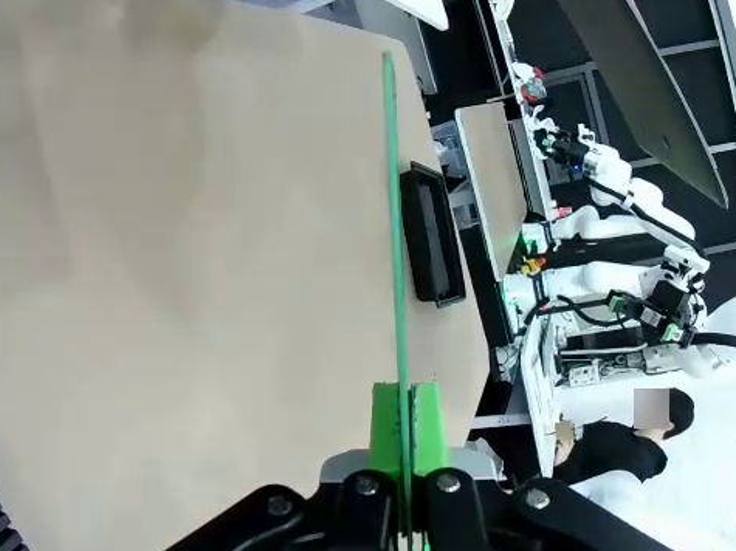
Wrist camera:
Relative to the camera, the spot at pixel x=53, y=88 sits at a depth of 256 millimeters.
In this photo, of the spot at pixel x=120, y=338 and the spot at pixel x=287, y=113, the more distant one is the spot at pixel x=287, y=113.
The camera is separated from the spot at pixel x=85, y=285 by 264 millimeters.
